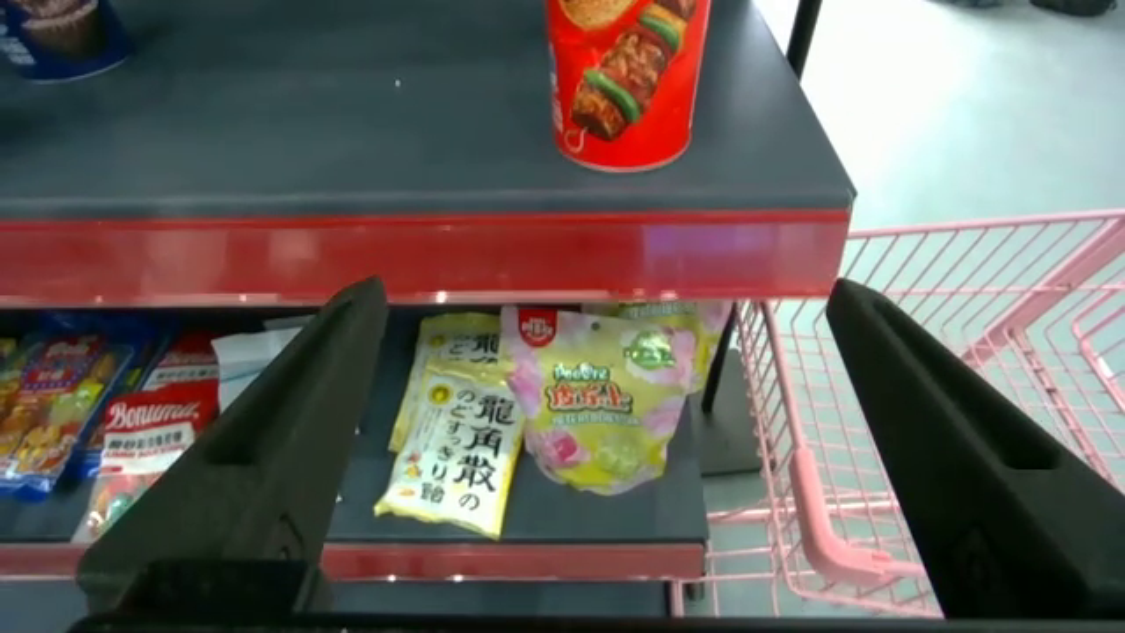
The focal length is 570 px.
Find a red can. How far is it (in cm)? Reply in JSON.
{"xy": [626, 43], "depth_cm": 21.5}
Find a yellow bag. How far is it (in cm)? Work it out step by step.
Pixel: (454, 465)
Edge pixels: (437, 520), (469, 378)
Size in the image = sqrt((469 - 437)^2 + (520 - 378)^2) = 146 px
Actual size ≈ 16.1 cm
Depth = focal length * actual size / size in the image = 570 * 16.1 / 146 = 62.9 cm
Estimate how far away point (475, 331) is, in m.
0.721
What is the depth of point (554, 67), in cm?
24.0
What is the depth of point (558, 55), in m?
0.232
